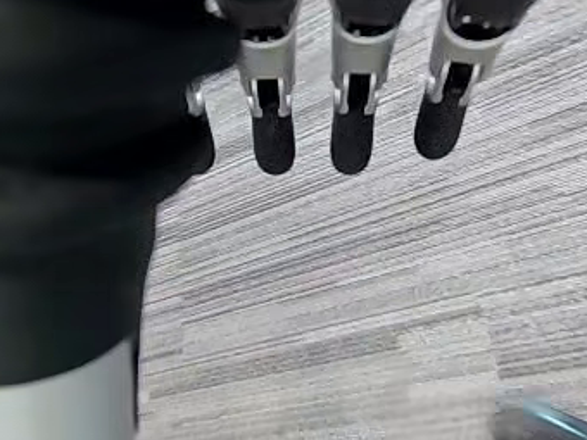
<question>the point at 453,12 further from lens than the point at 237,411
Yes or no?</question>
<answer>No.</answer>
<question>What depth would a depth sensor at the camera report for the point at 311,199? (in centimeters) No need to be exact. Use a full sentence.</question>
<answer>The depth of the point at 311,199 is 77 centimeters.</answer>
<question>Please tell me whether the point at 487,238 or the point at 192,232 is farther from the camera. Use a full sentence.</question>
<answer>Between the point at 192,232 and the point at 487,238, the one that lies farther from the camera is the point at 192,232.</answer>
